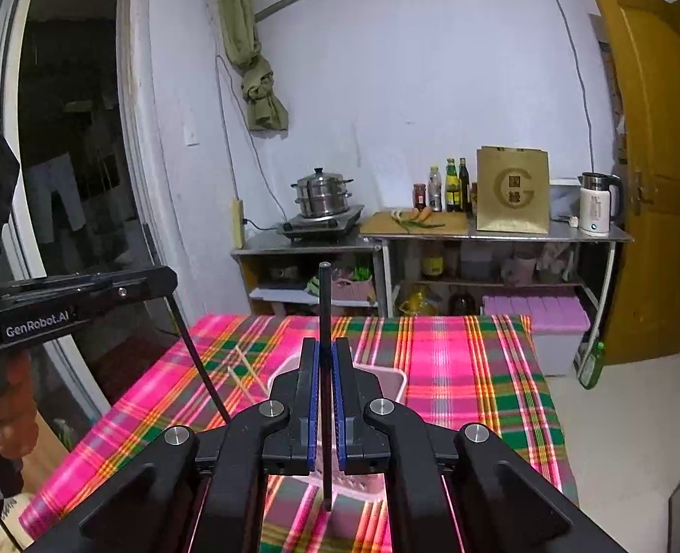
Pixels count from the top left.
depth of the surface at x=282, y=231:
52.5 in
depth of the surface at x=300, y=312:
65.8 in
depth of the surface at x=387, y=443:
2.8 in
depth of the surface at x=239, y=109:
54.5 in
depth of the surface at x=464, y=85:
46.9 in
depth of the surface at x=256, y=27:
52.3 in
